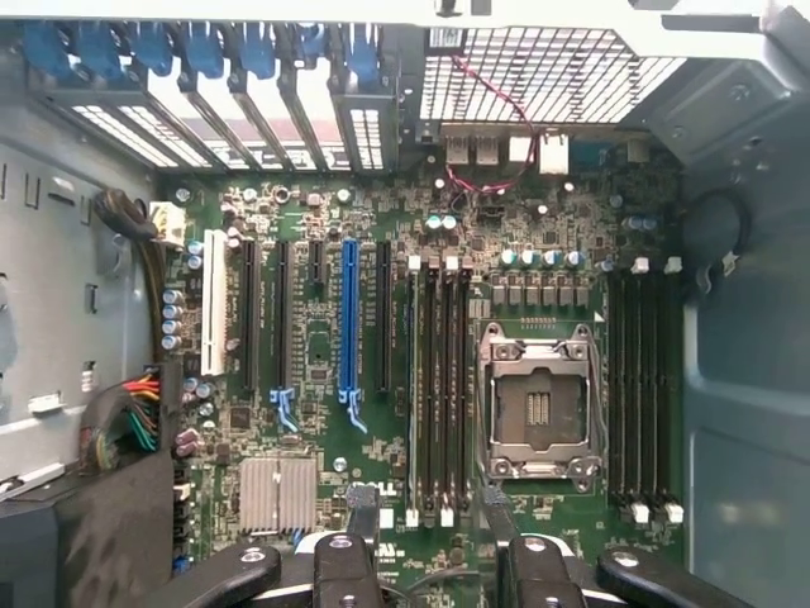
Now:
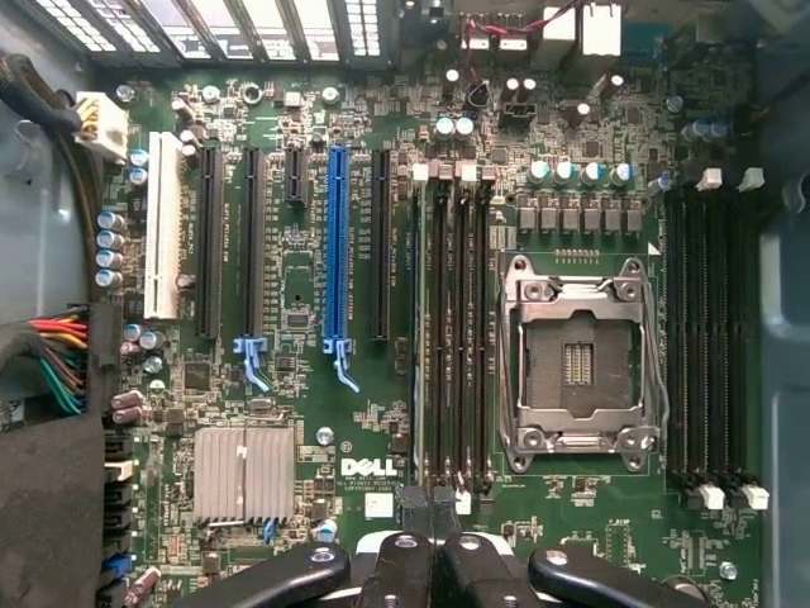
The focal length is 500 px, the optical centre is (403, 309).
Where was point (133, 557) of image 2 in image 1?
[191, 559]
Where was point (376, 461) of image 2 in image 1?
[380, 484]
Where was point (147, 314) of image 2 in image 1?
[203, 372]
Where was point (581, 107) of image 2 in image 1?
[541, 208]
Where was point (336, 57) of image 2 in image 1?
[348, 167]
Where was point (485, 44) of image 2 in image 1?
[465, 160]
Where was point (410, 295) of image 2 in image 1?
[406, 355]
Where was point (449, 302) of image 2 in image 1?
[437, 359]
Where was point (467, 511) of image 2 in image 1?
[450, 524]
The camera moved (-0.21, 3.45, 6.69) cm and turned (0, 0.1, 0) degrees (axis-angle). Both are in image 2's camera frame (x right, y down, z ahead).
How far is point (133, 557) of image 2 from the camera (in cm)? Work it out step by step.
Match in image 1: (191, 559)
Lens distortion: small
Corrected for the turn = (191, 559) rotated by (0, -0.1, 0) degrees = (190, 559)
Parallax in x = 190 - 133 = 57 px
Pixels from centre = 190 - 403 = -213 px
Depth = (focal length × move right - pixels from centre × move ahead) / parallax = (500 × (-0.21) - (-213) × 6.69) / 57 = (-105 - (-1424.97)) / 57 = 1319.97 / 57 = 23.2 cm
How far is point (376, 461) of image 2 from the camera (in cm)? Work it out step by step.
Match in image 1: (380, 484)
Lens distortion: small
Corrected for the turn = (380, 484) rotated by (0, -0.1, 0) degrees = (379, 484)
Parallax in y = 484 - 461 = 23 px
Pixels from centre = 484 - 309 = 175 px
Depth = (focal length × move down - pixels from centre × move ahead) / parallax = (500 × 3.45 - 175 × 6.69) / 23 = (1725 - 1170.75) / 23 = 554.25 / 23 = 24.1 cm
